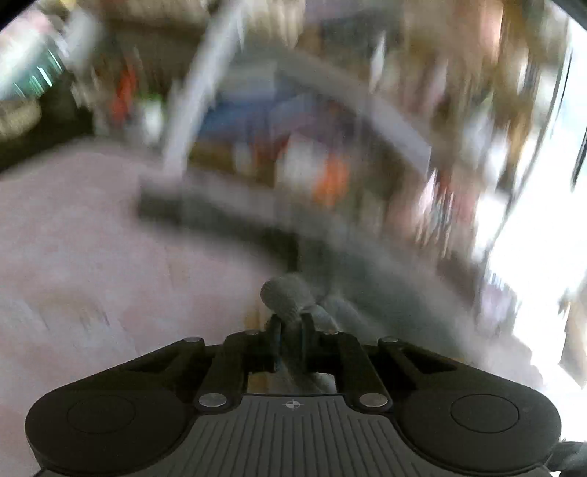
Roughly how far is the spot at (x=126, y=407) from the spot at (x=110, y=278) in the actual scene? Roughly is fine. 172 mm
How far off is the spot at (x=164, y=166) from whoever took this picture? Roughly is fine. 457 mm
Compute the depth of the spot at (x=307, y=115) in camera coordinates. Roughly is fine. 560 mm
What's the depth of the spot at (x=292, y=193) in this frame? Roughly is fine. 581 mm
Range to the spot at (x=316, y=146)? Roughly is fine. 595 mm
What is the distance between the spot at (x=316, y=146) and the spot at (x=429, y=93), measured point to point? Roughly is fine. 329 mm
